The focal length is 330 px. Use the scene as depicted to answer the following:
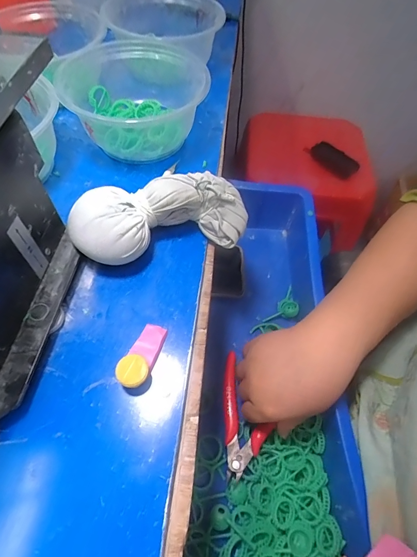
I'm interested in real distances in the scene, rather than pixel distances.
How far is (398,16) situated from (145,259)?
69.3 cm

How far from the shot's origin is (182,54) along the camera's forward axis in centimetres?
32.2

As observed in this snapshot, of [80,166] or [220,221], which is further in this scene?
[80,166]

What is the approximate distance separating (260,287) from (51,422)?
283 millimetres

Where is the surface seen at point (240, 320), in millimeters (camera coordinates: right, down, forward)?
(39, 50, 394)

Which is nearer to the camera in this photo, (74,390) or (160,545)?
(160,545)

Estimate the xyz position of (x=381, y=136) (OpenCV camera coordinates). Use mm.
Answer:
(477, -392, 902)

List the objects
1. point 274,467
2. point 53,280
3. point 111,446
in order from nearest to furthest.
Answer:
1. point 111,446
2. point 53,280
3. point 274,467

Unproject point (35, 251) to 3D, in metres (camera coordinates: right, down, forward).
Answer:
(-0.118, -0.019, 0.223)

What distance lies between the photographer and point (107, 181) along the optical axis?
0.311 m

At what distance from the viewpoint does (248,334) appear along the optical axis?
0.389m

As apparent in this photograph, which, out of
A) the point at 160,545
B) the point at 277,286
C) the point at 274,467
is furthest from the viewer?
the point at 277,286

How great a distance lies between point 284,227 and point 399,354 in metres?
0.210

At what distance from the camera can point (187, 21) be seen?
41.4 cm

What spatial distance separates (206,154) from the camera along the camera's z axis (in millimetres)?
331

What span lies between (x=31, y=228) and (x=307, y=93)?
34.96 inches

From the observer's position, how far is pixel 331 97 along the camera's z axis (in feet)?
2.960

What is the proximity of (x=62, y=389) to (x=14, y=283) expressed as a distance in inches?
2.92

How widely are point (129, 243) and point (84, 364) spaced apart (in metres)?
0.088

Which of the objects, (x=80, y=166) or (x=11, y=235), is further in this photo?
(x=80, y=166)

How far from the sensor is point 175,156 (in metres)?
0.332

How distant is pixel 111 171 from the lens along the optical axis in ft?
1.049

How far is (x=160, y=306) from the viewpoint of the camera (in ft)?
0.803
